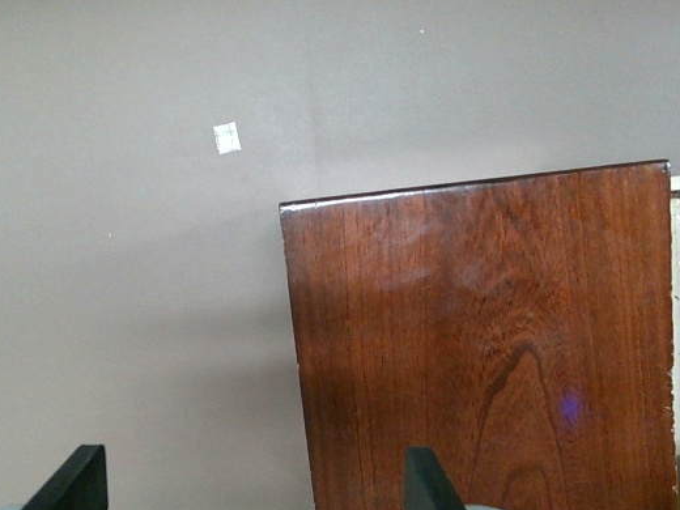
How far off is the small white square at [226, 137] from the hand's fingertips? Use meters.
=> 0.426
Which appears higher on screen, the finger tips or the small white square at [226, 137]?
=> the small white square at [226, 137]
